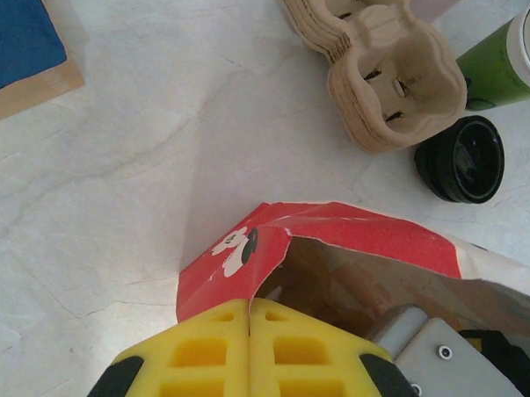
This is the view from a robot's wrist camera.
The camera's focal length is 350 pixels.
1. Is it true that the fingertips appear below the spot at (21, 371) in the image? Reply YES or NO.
NO.
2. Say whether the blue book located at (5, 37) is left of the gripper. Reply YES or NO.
YES
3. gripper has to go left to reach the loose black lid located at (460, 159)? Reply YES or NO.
NO
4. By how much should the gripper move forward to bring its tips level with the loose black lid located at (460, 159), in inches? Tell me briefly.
10.7 in forward.
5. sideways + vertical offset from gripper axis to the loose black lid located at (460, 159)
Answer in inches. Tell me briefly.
Go 9.0 in right and 2.4 in down.
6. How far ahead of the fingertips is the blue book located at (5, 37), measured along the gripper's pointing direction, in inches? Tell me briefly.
9.1 in from the fingertips.
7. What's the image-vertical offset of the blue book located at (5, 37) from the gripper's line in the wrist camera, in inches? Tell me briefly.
Move 2.4 in up.
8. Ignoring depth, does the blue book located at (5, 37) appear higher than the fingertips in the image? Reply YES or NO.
YES.
